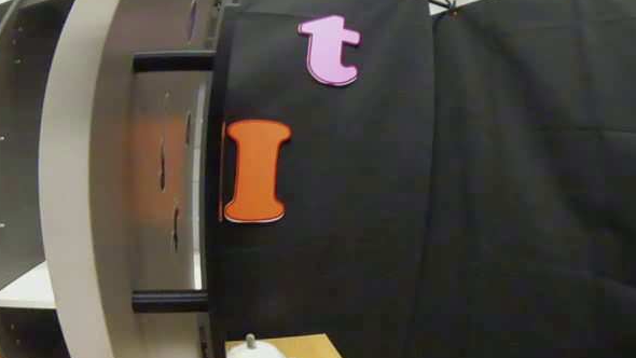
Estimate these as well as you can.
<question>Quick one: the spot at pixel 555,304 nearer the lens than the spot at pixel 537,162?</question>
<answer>Yes.</answer>
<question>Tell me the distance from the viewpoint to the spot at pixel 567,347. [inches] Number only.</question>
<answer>24.3</answer>
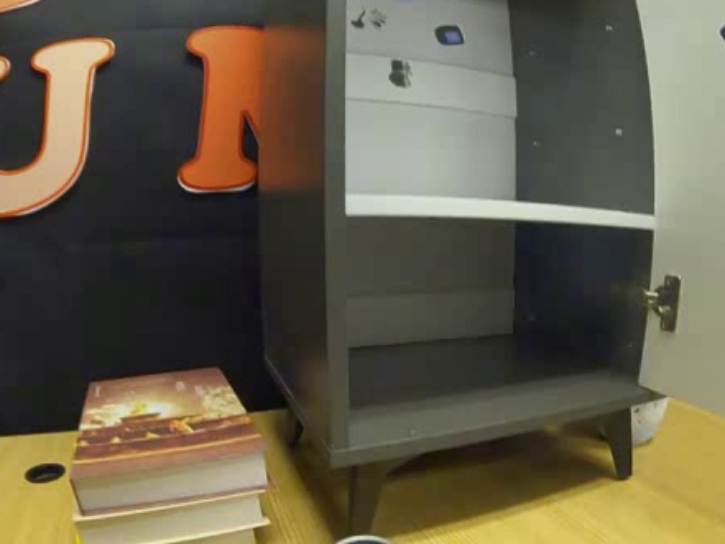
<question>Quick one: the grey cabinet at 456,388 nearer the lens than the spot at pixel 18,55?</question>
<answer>Yes.</answer>
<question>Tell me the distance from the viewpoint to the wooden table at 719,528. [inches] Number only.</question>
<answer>14.9</answer>
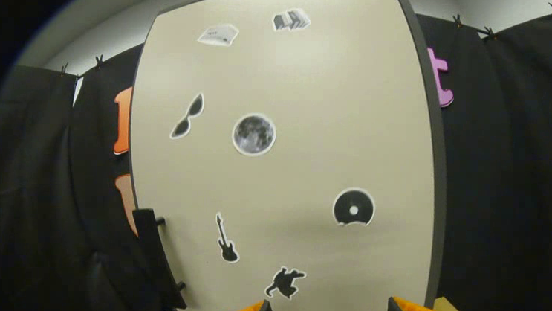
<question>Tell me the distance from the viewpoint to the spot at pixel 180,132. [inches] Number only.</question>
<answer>10.9</answer>
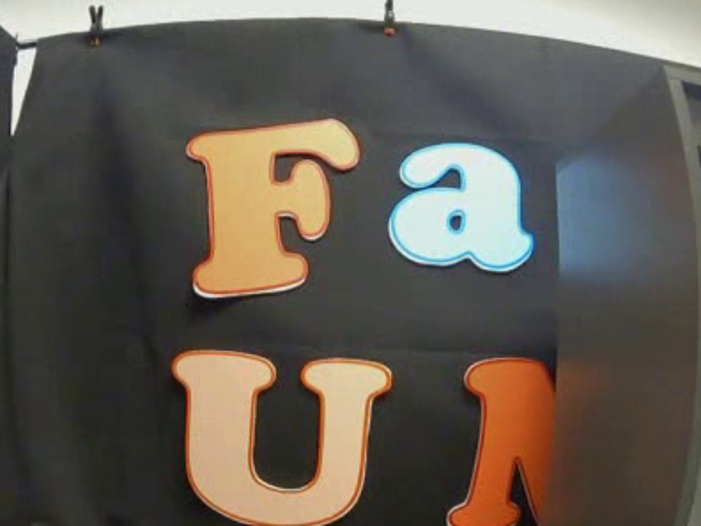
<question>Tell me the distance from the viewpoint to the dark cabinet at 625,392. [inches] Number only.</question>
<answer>20.3</answer>
